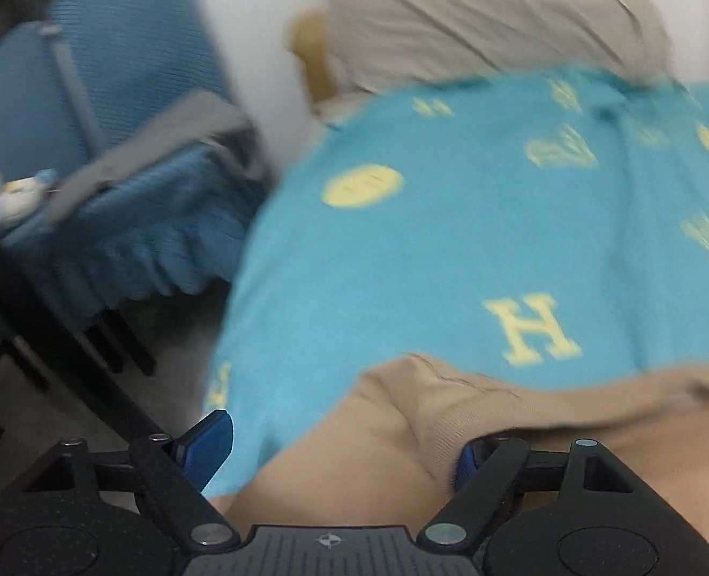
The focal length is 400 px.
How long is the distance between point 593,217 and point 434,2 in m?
0.464

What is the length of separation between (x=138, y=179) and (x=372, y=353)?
480 mm

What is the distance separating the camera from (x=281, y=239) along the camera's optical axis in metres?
0.290

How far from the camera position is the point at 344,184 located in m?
0.324

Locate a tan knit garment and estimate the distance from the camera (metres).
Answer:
(434, 431), 0.113 metres

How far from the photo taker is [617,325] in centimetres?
16.2

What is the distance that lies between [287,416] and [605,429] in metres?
0.131

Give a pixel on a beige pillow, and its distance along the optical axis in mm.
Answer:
[487, 8], 471 mm

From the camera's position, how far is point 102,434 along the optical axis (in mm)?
666

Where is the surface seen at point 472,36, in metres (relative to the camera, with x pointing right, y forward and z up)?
(0.180, 0.494, 0.380)

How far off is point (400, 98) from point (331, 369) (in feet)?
1.279

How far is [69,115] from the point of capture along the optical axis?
741 mm

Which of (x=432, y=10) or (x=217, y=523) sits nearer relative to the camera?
(x=217, y=523)

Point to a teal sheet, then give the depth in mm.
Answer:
(487,217), 249 mm

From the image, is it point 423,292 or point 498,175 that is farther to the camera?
point 498,175

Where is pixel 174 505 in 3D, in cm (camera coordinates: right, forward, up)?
(-3.4, 6.2, -4.1)

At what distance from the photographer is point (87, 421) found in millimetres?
700

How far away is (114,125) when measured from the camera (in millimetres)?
759

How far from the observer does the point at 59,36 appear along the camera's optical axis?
0.599 m

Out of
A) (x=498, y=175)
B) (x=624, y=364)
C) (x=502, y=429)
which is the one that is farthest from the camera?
(x=498, y=175)

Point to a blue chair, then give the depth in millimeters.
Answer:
[112,136], 773 millimeters
